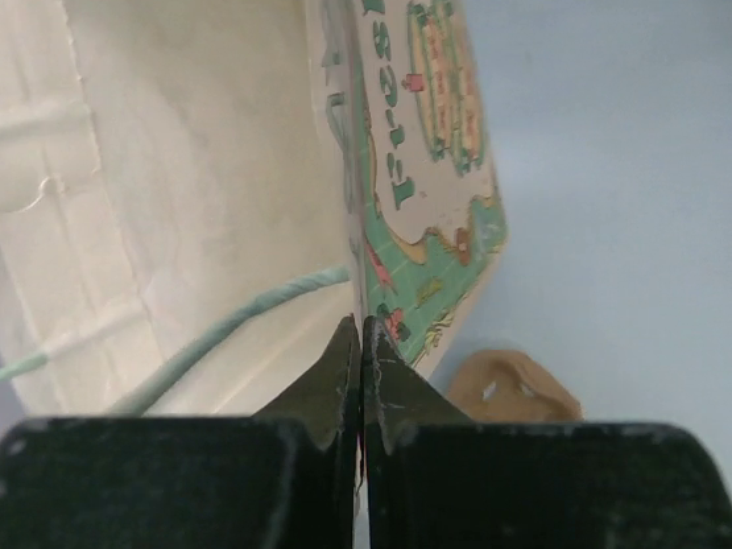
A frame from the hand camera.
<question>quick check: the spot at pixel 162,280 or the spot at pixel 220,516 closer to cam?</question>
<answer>spot at pixel 220,516</answer>
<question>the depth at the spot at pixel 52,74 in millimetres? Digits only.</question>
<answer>223</answer>
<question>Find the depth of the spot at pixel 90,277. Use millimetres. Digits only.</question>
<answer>235</answer>
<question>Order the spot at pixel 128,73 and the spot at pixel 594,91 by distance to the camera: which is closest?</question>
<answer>spot at pixel 128,73</answer>
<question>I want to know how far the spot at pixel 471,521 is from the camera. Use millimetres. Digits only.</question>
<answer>31</answer>
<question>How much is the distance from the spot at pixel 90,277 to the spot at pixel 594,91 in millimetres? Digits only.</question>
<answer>393</answer>
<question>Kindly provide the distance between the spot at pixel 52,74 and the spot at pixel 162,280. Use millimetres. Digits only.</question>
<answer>101</answer>
